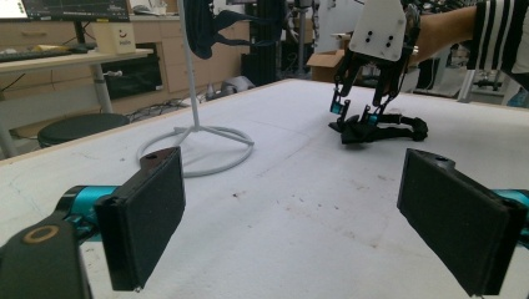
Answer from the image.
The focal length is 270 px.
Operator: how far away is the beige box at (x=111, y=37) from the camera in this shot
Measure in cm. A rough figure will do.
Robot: 136 centimetres
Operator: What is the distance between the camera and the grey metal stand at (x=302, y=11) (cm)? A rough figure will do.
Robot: 326 centimetres
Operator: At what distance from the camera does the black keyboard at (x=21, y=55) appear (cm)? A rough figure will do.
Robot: 117 centimetres
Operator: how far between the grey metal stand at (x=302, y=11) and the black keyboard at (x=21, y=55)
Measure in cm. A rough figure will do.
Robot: 287 centimetres
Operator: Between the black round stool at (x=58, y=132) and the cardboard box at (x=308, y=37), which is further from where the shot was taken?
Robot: the cardboard box
